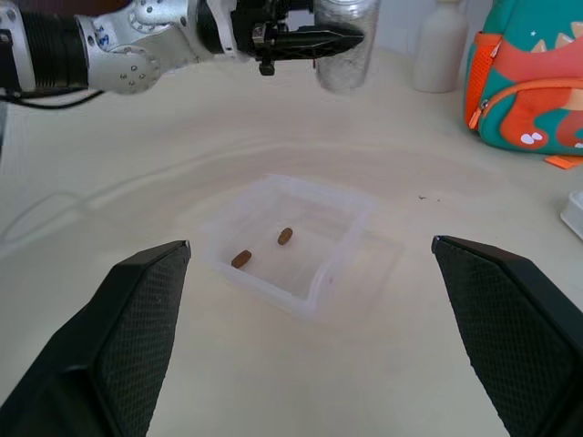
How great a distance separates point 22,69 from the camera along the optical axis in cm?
27.4

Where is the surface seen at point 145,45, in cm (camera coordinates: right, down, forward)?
(-11.7, -14.2, 30.3)

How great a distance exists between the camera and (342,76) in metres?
0.32

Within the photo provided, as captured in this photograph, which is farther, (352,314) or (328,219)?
(328,219)

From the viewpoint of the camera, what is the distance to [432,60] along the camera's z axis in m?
0.59

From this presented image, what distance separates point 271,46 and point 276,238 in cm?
16.4

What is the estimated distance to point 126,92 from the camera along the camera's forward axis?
329 millimetres

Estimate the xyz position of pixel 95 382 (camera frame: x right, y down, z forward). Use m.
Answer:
(-0.029, 0.026, 0.055)

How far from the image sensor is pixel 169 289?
87 mm

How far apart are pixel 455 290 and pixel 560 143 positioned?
0.43m

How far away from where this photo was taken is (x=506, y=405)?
0.07 m

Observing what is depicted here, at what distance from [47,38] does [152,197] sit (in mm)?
169

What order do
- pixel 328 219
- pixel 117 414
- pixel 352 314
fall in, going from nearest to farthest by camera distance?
pixel 117 414, pixel 352 314, pixel 328 219

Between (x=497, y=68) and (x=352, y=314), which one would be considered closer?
(x=352, y=314)

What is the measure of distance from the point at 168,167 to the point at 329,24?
25.0 centimetres

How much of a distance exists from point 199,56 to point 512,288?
12.92 inches

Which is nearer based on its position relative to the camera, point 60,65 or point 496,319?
point 496,319

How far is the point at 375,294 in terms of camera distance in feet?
0.91

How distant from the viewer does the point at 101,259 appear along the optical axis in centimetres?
32.4

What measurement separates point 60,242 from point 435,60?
0.59 meters

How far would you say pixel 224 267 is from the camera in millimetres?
306

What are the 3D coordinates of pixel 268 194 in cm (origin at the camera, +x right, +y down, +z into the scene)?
(-1.8, -2.2, 38.5)

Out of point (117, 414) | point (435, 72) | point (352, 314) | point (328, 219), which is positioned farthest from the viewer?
point (435, 72)
